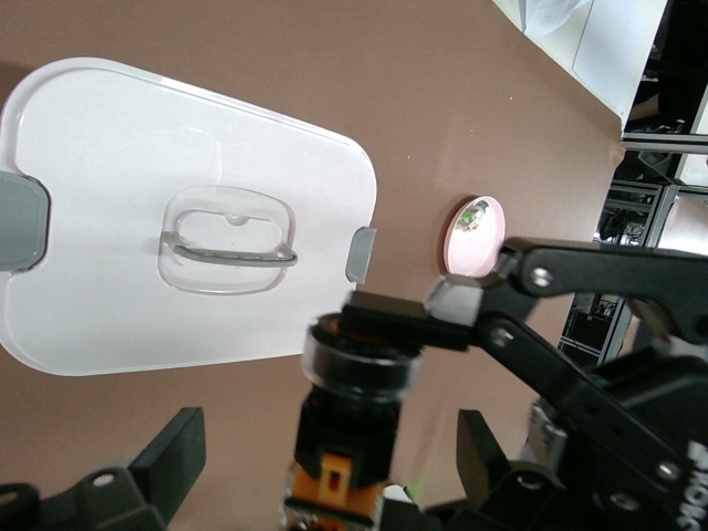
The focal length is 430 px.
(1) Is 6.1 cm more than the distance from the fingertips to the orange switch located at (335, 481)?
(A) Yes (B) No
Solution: A
